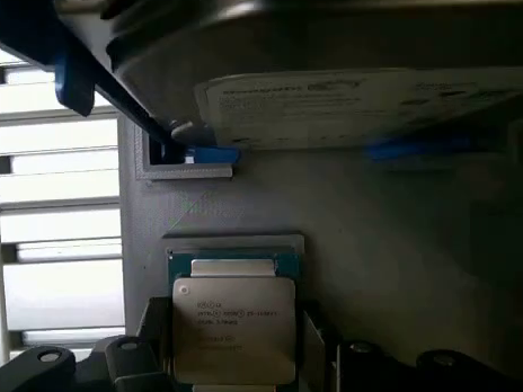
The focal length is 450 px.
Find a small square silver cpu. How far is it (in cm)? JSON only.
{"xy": [233, 322], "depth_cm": 14.3}
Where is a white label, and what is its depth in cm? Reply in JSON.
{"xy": [324, 108], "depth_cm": 9.3}
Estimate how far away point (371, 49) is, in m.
0.053
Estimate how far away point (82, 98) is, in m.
0.066
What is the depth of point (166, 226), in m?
0.186
